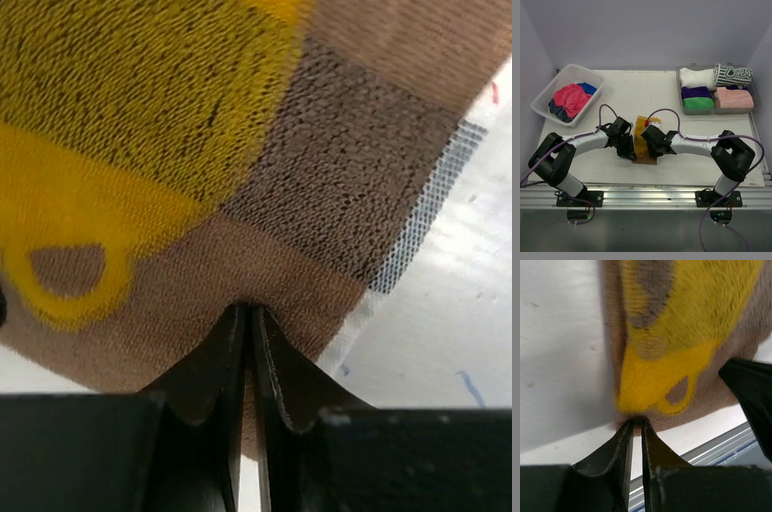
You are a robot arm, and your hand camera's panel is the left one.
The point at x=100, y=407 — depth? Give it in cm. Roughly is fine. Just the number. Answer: 3
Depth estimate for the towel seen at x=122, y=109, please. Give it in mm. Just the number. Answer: 121
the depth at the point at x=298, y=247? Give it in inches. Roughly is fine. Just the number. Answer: 5
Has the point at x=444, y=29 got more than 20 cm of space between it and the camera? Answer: No.
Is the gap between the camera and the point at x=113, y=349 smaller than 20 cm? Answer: Yes.
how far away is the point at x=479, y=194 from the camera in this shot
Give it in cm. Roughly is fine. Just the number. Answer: 13
